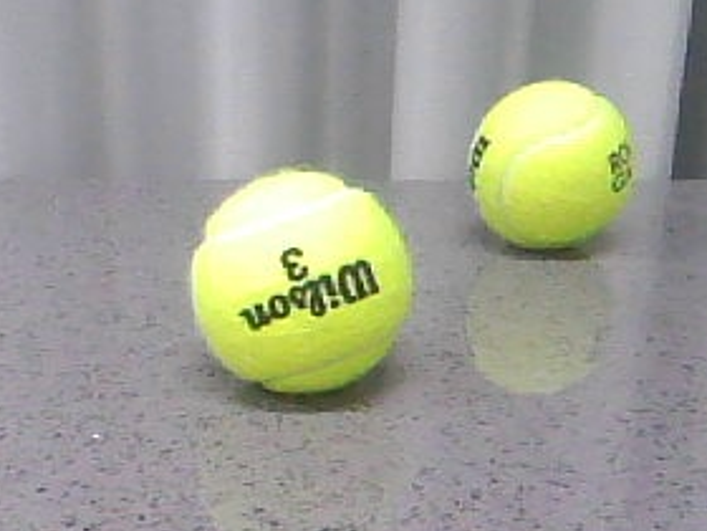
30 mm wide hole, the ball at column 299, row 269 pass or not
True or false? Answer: False.
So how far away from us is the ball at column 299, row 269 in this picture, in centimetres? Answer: About 35.7 cm from the camera.
